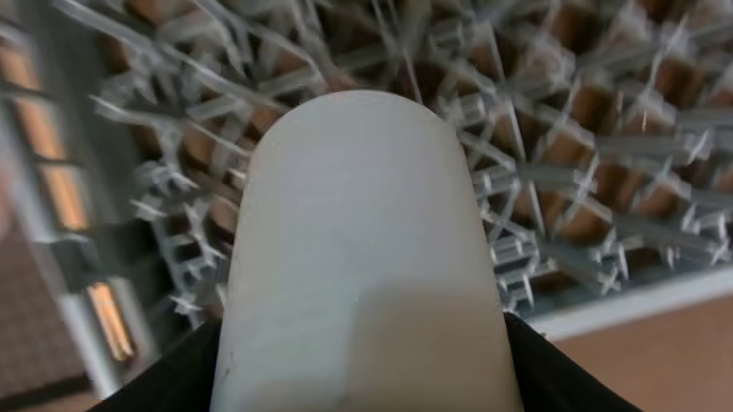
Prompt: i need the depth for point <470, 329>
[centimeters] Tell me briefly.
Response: Depth: 7.5cm.

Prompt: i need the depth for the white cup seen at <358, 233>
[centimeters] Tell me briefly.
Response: Depth: 7.9cm.

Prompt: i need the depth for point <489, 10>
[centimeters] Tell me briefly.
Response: Depth: 25.3cm.

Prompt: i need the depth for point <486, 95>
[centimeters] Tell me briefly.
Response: Depth: 26.5cm.

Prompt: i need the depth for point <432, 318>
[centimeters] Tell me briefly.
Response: Depth: 7.2cm.

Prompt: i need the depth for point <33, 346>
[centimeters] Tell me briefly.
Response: Depth: 30.9cm.

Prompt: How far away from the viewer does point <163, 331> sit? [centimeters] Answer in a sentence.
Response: That's 26.2cm.

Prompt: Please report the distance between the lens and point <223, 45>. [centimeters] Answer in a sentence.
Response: It's 26.3cm away.

